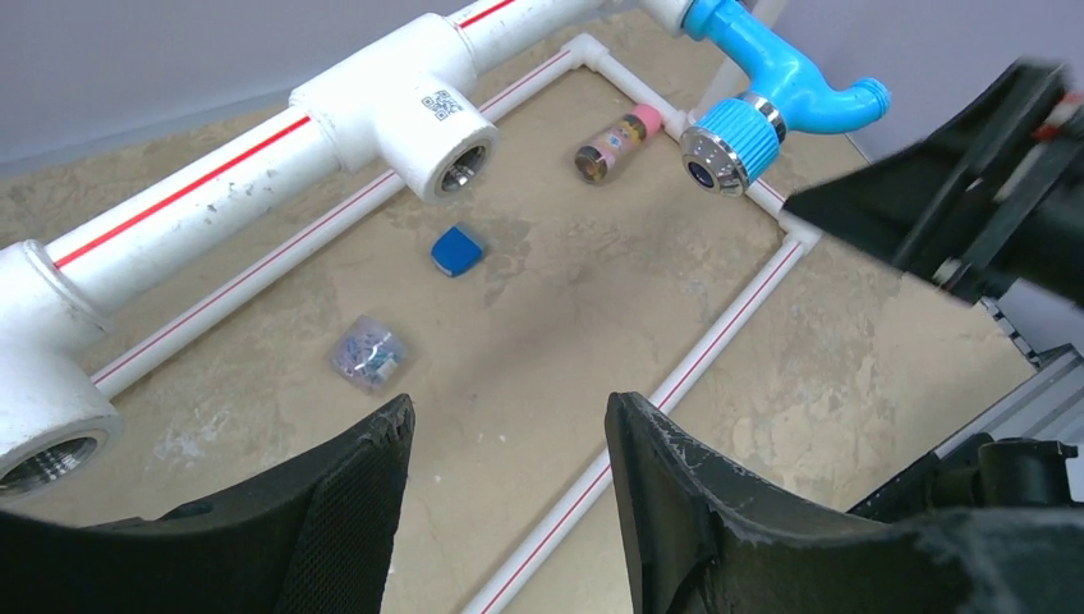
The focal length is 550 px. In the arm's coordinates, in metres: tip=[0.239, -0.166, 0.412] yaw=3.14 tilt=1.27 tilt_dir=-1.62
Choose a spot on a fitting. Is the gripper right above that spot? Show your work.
Fitting: at (731, 141)
Where the gripper would land: (477, 519)
Offset right in the picture ≈ 0.088 m
Offset up in the picture ≈ 0.121 m
Picture right, in the arm's axes = (cos(yaw), sin(yaw)) = (cos(3.14), sin(3.14)) = (-1.000, 0.002)
Picture up, in the arm's axes = (-sin(yaw), cos(yaw)) = (-0.002, -1.000)
Move = offset right × picture right + offset up × picture up = 0.088 × (-1.000, 0.002) + 0.121 × (-0.002, -1.000) = (-0.088, -0.121) m
Goal = tip + move = (0.239, -0.166) + (-0.088, -0.121) = (0.151, -0.287) m
Length of the move = √((-0.088)² + (-0.121)²) = 0.150 m
Lined up (within 0.02 m)? 0.150 ≥ 0.02, so no
